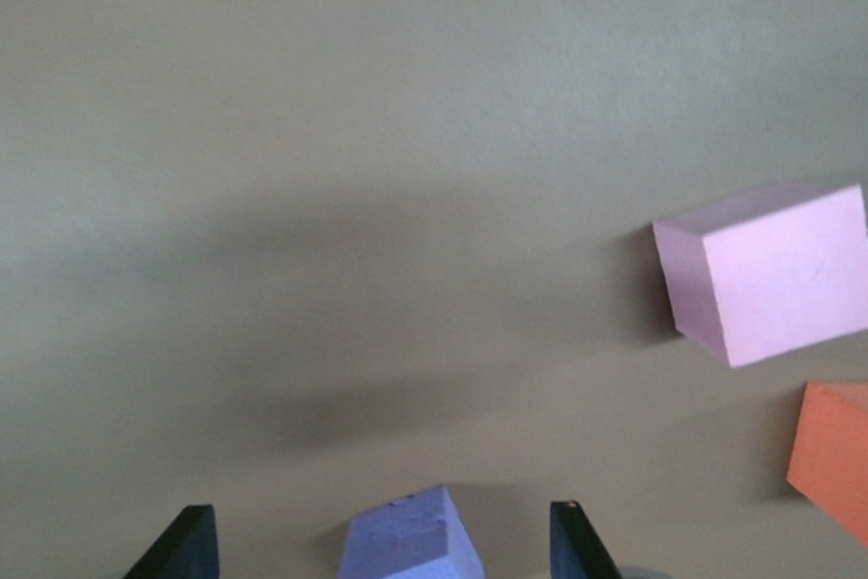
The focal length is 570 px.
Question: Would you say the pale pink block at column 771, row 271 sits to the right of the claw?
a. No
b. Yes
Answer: b

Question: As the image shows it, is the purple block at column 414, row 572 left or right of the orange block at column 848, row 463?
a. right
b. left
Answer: b

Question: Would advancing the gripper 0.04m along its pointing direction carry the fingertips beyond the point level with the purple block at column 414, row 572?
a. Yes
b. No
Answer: b

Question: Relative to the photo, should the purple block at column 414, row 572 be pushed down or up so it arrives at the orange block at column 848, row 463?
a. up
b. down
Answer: a

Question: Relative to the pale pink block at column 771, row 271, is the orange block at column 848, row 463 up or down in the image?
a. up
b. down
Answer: b

